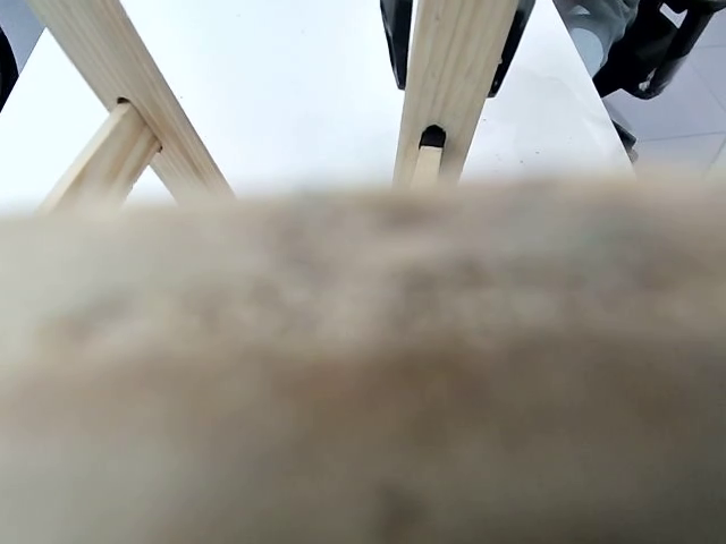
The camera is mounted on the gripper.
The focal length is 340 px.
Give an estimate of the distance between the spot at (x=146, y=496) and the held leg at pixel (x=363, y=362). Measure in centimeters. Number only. 3.0
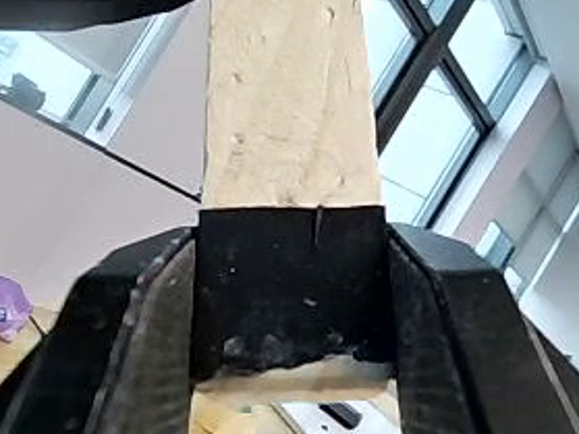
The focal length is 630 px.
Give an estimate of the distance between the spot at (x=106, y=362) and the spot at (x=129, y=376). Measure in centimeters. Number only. 0.3
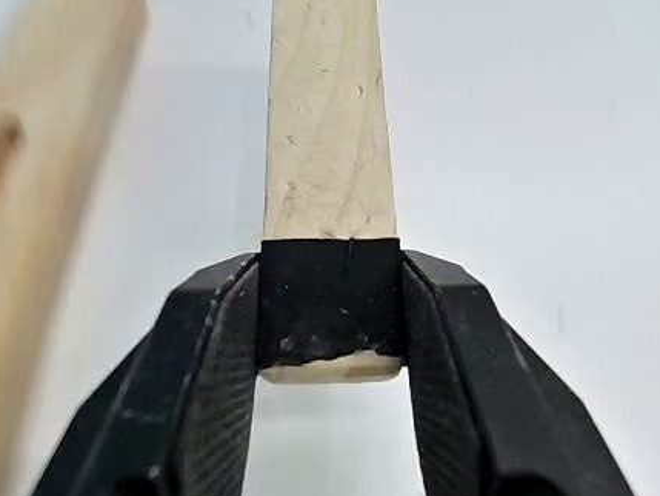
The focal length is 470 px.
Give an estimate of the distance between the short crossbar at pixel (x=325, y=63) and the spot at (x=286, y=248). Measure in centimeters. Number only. 5.5
